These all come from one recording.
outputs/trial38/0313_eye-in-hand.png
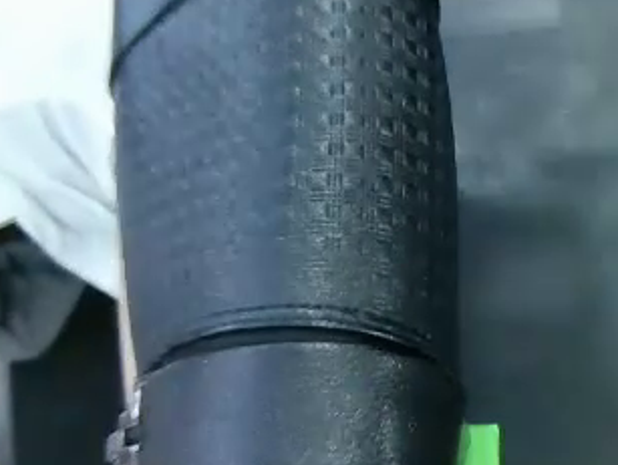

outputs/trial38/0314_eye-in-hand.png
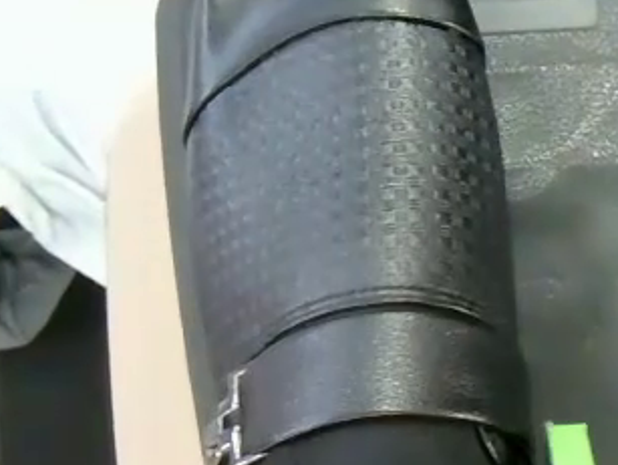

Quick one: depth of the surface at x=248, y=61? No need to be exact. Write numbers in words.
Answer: seventeen centimetres
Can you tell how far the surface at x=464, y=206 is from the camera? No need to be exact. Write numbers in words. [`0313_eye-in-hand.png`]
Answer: twenty-three centimetres
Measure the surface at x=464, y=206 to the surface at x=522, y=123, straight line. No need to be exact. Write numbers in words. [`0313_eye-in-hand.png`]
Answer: three centimetres
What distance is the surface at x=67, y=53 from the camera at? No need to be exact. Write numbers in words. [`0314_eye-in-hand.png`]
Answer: sixty-one centimetres
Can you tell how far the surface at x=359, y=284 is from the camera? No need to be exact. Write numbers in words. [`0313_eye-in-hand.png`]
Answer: twelve centimetres
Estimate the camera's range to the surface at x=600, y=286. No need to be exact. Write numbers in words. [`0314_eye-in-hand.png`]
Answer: twenty centimetres
